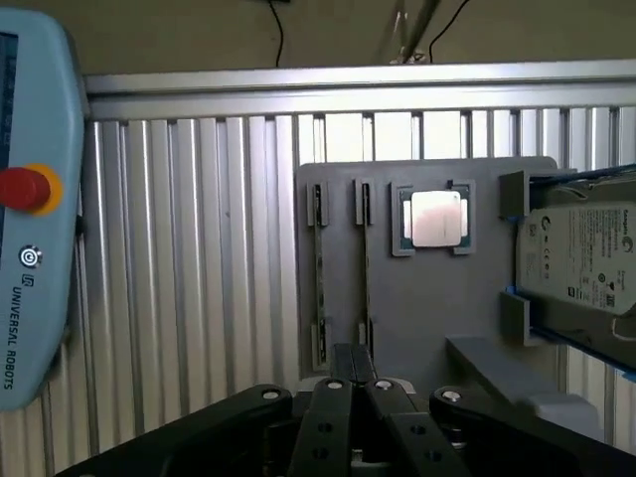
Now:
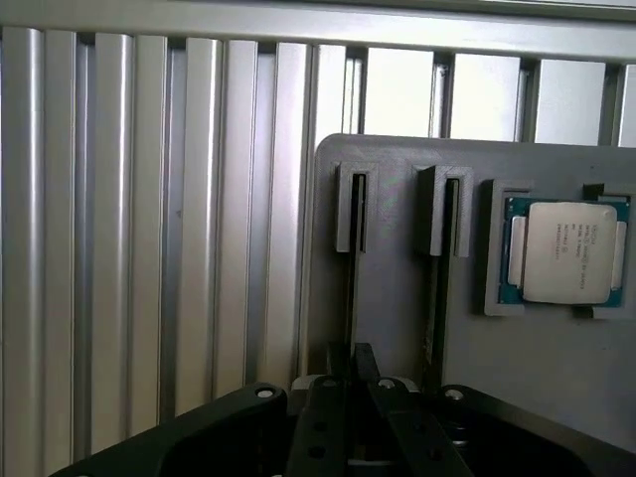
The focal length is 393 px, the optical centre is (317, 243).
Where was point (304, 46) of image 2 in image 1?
[290, 116]
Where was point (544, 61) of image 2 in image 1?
[424, 112]
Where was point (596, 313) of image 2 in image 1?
[456, 251]
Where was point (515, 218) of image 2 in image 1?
[404, 202]
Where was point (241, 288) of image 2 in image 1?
[264, 252]
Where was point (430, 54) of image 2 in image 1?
[360, 114]
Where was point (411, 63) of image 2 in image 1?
[350, 119]
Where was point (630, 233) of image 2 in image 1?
[470, 205]
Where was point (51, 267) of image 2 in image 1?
[161, 247]
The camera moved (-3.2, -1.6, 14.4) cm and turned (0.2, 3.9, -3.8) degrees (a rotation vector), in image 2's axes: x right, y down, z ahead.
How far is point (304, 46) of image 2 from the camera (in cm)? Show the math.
Match in image 1: (290, 116)
Lens distortion: small
With the camera's turn undone = (290, 116) rotated by (-0.2, -3.9, 3.8) degrees = (272, 114)
Shift in y = 114 - 46 = 68 px
Pixels from centre = 114 - 243 = -129 px
Depth = (focal length · move down - pixels from centre · move ahead) / shift = (393 · (-1.6) - (-129) · 14.4) / 68 = (-628.8 - (-1857.6)) / 68 = 1228.8 / 68 = 18.1 cm
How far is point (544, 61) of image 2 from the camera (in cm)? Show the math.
Match in image 1: (424, 112)
Lens distortion: small
With the camera's turn undone = (424, 112) rotated by (-0.2, -3.9, 3.8) degrees = (404, 122)
Shift in x = 404 - 544 = -140 px
Pixels from centre = 404 - 317 = 87 px
Depth = (focal length · move right - pixels from centre · move ahead) / shift = (393 · (-3.2) - 87 · 14.4) / (-140) = (-1257.6 - 1252.8) / (-140) = -2510.4 / (-140) = 17.9 cm
